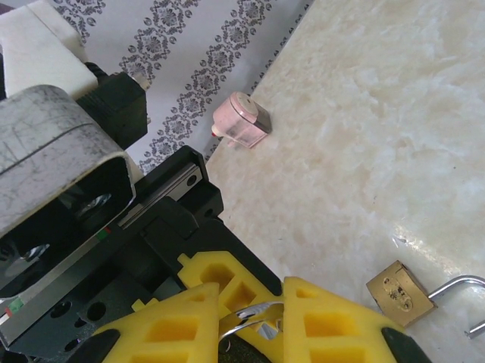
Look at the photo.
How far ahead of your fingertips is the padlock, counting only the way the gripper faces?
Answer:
12.1 cm
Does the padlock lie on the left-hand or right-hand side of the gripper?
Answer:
right
